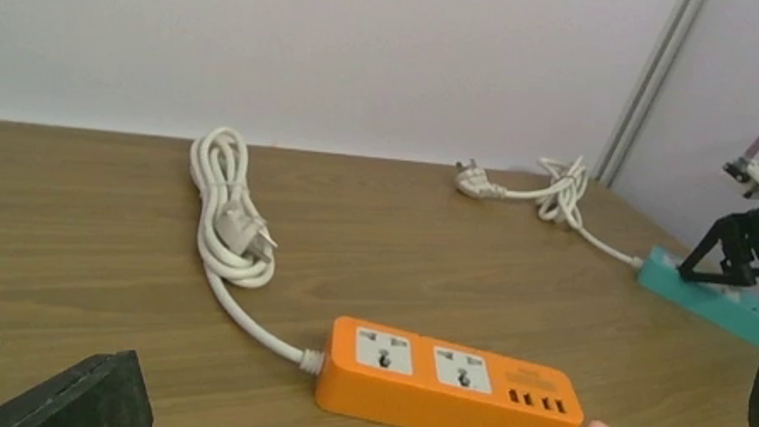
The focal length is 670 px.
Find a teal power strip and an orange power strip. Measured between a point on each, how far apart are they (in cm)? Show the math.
Teal power strip: pixel (756, 320), depth ~ 65.5 cm
Orange power strip: pixel (395, 376), depth ~ 37.2 cm
Difference across the image ~ 33.6 cm
Depth difference = 65.5 - 37.2 = 28.3 cm
Total distance = sqrt(difference across the image**2 + depth difference**2) = sqrt(33.6**2 + 28.3**2) = 43.9 cm
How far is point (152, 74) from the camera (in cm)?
59.2
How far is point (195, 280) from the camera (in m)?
0.431
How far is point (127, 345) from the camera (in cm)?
36.0
